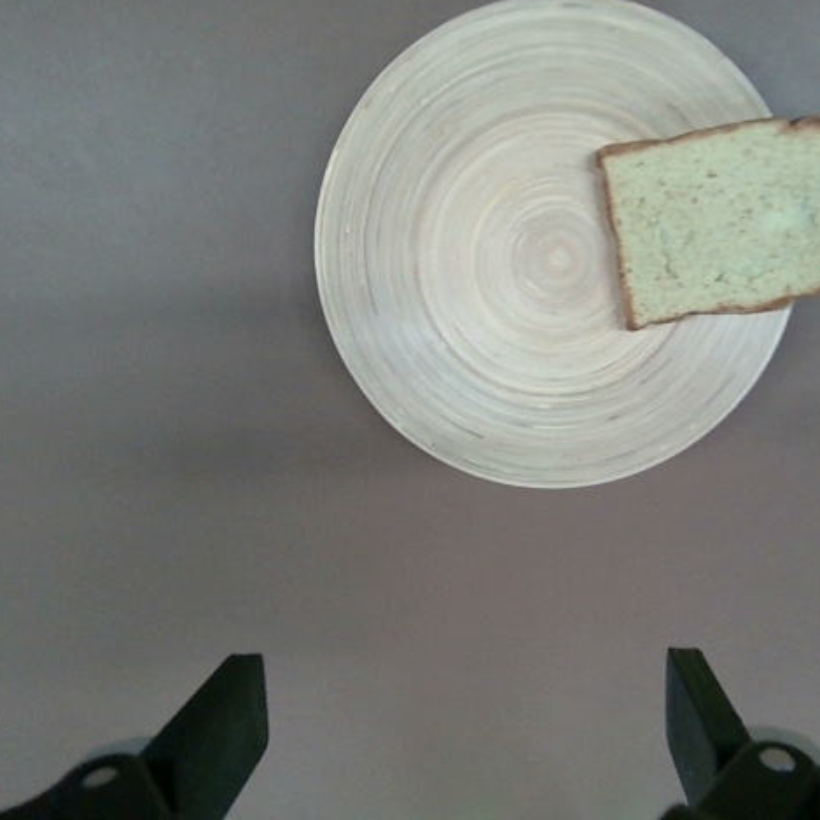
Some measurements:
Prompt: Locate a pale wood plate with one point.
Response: (x=472, y=278)

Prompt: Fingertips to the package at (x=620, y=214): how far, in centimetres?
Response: This photo doesn't show any package.

